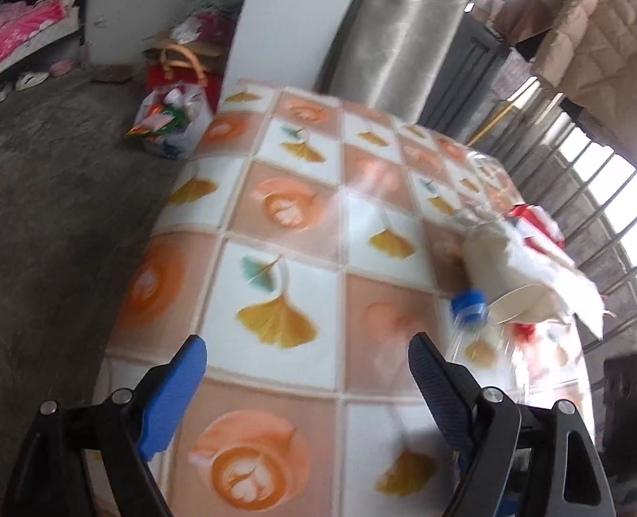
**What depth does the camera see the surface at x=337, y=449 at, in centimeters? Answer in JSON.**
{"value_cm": 14.4}

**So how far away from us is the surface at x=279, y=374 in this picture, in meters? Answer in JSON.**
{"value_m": 0.161}

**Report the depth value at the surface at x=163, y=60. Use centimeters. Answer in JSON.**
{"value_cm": 71.4}

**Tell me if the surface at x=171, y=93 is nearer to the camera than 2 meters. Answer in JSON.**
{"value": true}

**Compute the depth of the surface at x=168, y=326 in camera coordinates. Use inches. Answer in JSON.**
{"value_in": 5.9}

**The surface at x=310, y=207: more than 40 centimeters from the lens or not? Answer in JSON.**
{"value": false}

